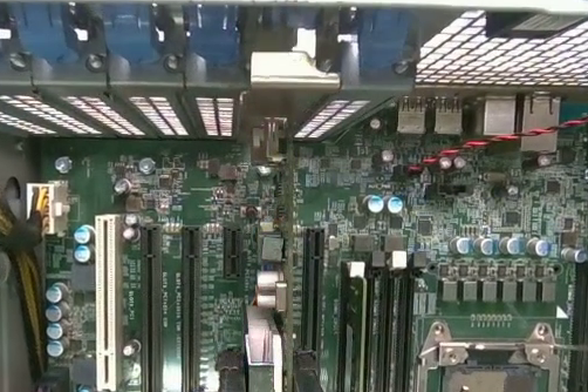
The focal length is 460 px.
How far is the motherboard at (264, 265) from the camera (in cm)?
23.9
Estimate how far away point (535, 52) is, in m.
0.151
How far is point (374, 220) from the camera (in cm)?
23.5
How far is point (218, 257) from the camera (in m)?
0.234
